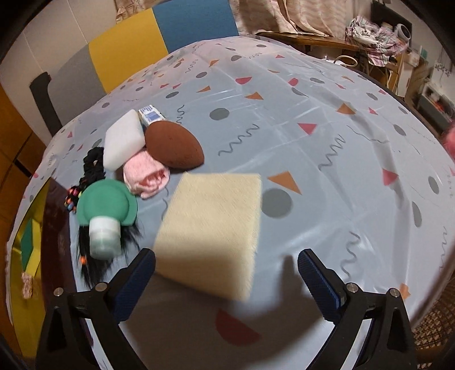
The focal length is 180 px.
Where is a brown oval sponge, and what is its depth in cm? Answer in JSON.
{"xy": [173, 147], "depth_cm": 16.9}
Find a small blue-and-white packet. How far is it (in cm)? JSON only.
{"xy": [151, 115], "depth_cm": 19.0}
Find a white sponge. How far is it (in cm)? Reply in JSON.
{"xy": [122, 142], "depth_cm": 16.5}
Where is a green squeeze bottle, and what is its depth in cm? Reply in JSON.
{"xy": [107, 211], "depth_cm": 14.5}
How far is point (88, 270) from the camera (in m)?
0.13
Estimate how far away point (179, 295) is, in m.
0.12
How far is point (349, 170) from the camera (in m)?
0.15
